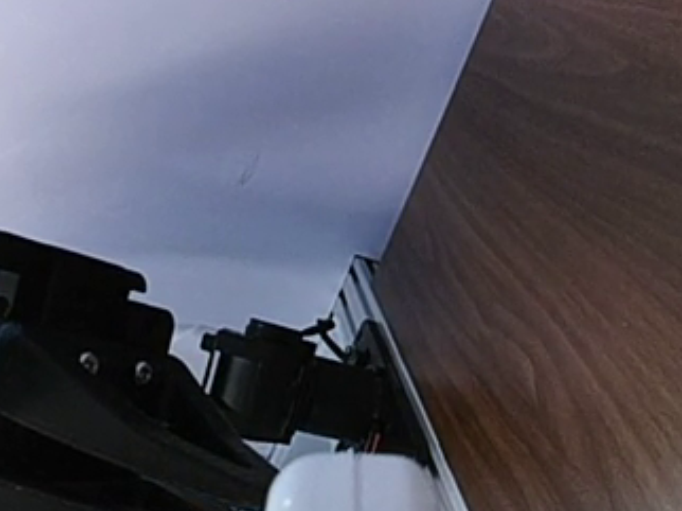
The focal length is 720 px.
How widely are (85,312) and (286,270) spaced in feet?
1.80

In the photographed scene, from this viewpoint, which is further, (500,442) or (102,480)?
(500,442)

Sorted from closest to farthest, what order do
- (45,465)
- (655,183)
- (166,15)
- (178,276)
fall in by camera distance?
1. (45,465)
2. (655,183)
3. (166,15)
4. (178,276)

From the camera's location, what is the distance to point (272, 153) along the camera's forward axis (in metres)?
0.69

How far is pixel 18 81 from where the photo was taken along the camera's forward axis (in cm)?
62.9

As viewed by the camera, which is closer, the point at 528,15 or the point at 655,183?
the point at 655,183

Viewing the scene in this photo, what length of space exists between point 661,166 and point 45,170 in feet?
1.86

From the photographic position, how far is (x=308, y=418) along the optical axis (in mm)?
542

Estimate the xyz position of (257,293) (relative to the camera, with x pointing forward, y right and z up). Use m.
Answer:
(0.759, -0.089, -0.040)

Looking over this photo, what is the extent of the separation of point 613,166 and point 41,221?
55.9 cm

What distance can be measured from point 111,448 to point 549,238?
1.083 ft

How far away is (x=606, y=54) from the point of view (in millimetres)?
410

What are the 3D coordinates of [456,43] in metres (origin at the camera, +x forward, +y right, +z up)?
(0.660, 0.110, 0.202)

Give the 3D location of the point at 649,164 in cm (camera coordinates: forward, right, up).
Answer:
(34.8, 16.0, 4.7)

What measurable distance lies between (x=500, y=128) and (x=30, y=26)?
435 millimetres

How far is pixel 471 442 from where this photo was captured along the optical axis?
1.442 feet

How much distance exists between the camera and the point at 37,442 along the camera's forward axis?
0.17 m

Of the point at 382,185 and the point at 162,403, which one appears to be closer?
the point at 162,403

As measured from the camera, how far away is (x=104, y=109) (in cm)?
65.1

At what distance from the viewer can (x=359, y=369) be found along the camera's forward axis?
0.56 meters

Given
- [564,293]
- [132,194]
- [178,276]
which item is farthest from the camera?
[178,276]

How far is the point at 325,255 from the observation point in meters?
0.75

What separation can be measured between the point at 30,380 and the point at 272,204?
1.862ft
